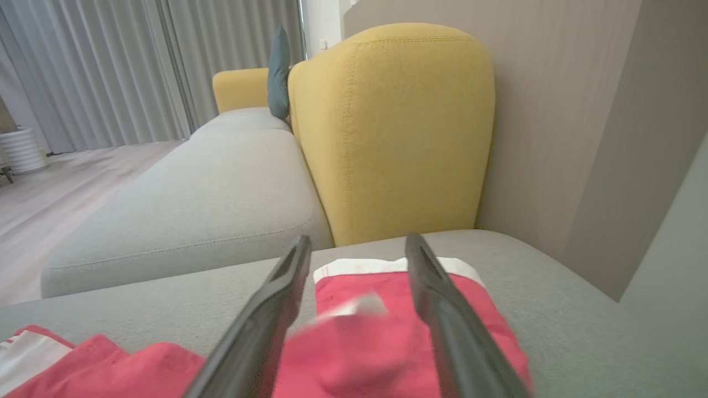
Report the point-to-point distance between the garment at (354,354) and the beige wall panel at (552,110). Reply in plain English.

0.455 m

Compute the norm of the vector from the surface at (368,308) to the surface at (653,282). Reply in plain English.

Straight line: 0.605 m.

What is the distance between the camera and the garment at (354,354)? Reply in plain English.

I'd estimate 0.196 m.

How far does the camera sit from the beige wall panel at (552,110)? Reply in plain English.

The depth is 0.407 m.

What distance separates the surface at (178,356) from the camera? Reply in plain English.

Roughly 0.216 m from the viewpoint.

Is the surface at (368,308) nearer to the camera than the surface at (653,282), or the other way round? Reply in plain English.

The surface at (368,308) is closest.

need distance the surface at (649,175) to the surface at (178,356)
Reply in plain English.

Best guess: 0.653 m.

